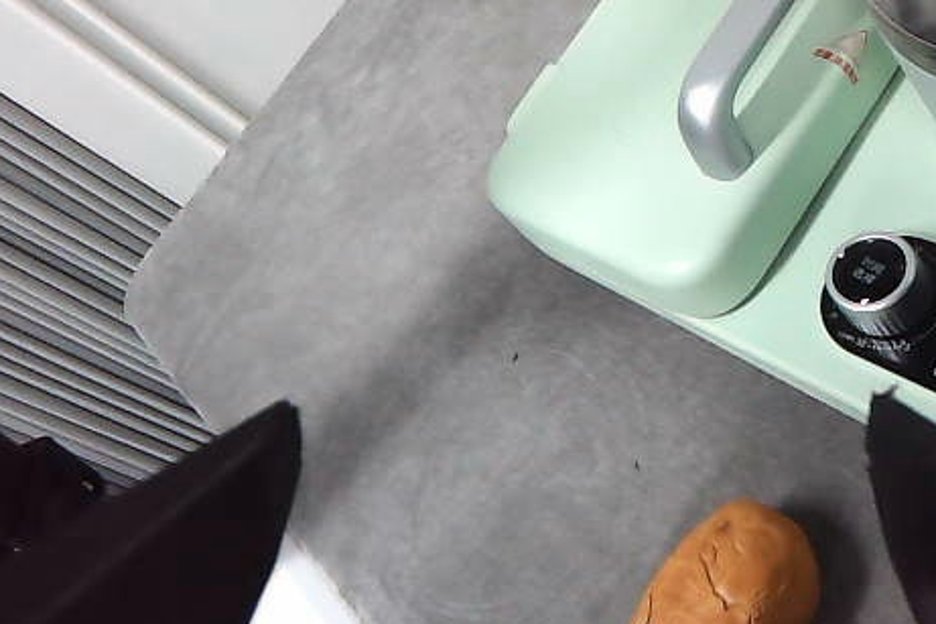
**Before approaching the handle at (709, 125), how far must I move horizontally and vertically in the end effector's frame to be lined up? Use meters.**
Right 0.048 meters; down 0.025 meters

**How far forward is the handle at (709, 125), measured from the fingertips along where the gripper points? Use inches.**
9.2 inches

